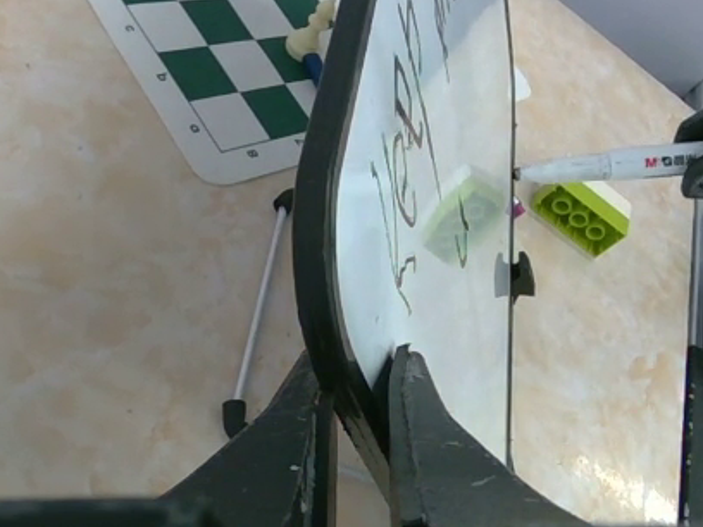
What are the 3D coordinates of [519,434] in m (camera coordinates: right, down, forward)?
(0.097, 0.099, 0.426)

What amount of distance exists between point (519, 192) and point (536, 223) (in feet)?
0.09

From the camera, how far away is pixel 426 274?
17.8 cm

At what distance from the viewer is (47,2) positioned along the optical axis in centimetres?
41.3

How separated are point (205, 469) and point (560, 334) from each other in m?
0.43

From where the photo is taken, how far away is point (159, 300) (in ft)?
1.17

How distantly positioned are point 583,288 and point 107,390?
13.39 inches

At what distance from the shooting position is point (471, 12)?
285 millimetres

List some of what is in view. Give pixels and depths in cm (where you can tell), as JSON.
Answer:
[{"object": "marker", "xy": [617, 167], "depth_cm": 23.6}, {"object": "whiteboard", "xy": [447, 295]}]

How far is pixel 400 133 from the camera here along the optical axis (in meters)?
0.16

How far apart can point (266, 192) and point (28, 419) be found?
181mm

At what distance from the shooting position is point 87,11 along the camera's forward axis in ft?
1.39

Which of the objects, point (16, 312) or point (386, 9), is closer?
point (386, 9)

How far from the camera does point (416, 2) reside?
0.593 feet

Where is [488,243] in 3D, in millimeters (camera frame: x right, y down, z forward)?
(56, -8, 305)

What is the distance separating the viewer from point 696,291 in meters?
0.59

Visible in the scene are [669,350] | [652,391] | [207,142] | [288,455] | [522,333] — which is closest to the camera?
[288,455]

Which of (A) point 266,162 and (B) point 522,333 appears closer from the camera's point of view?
(A) point 266,162
